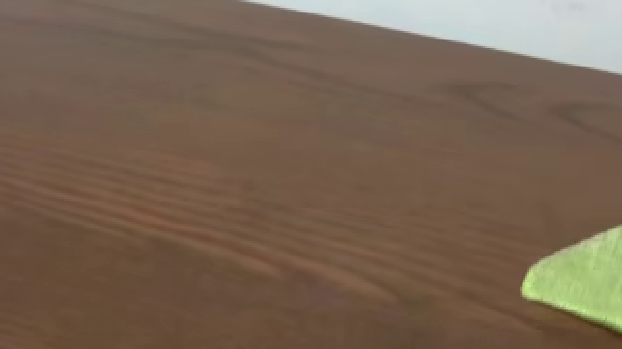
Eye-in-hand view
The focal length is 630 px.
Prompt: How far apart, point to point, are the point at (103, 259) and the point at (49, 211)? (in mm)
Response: Roughly 54 mm in a straight line.

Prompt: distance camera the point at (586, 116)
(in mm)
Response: Roughly 500 mm.

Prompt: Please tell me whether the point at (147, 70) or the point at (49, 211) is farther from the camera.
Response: The point at (147, 70) is further.

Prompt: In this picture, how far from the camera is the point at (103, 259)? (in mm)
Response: It's 349 mm away.

